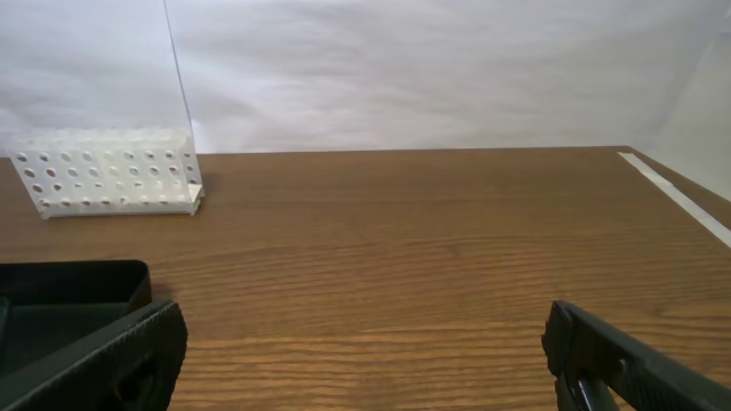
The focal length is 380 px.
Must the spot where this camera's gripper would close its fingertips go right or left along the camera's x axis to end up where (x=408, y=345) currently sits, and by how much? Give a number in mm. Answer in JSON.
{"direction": "right", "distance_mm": 36}

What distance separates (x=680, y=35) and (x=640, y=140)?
0.178 m

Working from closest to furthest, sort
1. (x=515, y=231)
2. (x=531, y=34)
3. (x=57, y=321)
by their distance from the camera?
(x=57, y=321) < (x=515, y=231) < (x=531, y=34)

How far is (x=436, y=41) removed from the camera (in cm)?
55.9

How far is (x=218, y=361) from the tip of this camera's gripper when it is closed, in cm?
23.5

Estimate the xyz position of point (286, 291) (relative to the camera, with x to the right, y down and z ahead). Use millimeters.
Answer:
(-73, 78, 353)

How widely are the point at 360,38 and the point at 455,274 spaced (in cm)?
37.1

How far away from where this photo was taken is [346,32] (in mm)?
541

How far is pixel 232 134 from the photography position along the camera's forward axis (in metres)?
0.603

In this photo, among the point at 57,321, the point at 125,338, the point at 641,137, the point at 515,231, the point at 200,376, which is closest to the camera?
the point at 125,338

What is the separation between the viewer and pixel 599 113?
0.647 metres

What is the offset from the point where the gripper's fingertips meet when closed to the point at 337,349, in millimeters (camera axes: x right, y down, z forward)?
(-21, 82, 199)

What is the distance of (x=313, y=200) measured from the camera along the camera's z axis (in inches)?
19.61

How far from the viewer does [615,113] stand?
650 millimetres

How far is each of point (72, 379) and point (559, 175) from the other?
63.1 centimetres

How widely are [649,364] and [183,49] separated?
615 millimetres

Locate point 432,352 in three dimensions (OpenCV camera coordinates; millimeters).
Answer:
(55, 115, 300)

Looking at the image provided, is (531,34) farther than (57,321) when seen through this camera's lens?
Yes

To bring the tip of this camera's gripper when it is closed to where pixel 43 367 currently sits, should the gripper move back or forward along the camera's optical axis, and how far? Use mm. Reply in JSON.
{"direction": "back", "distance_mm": 37}

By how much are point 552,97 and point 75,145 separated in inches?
26.74

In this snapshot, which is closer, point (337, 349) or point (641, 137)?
point (337, 349)

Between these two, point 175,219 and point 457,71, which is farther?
point 457,71

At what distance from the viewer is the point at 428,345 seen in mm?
305

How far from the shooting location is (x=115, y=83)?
1.789ft

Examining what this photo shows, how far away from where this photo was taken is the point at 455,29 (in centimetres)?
55.1

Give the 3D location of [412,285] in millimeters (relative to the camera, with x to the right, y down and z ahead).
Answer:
(48, 75, 364)

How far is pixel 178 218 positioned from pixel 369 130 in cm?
32.4
